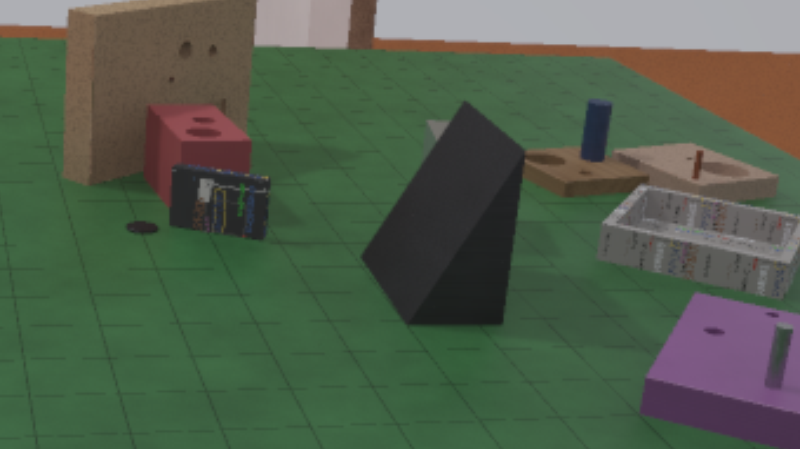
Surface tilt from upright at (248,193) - 0 degrees
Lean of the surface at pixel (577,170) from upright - 88 degrees
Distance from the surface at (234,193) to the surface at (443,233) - 16.1 centimetres
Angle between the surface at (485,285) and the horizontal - 90 degrees
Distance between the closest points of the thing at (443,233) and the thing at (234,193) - 6.5 centimetres
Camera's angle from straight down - 72 degrees
